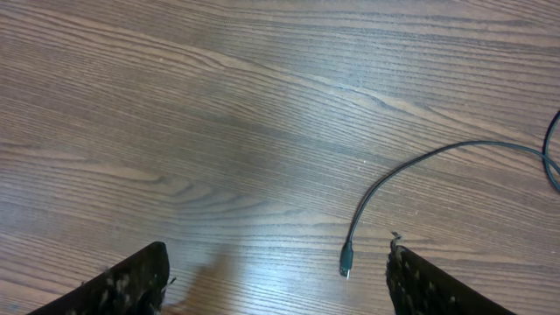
The small plug - right of the hand or not?
A. No
B. Yes
Answer: B.
Distance the end effector must still advance to come level with the small plug?
A. 21.1 centimetres
B. 194.0 centimetres
C. 44.2 centimetres
D. 92.6 centimetres
Answer: A.
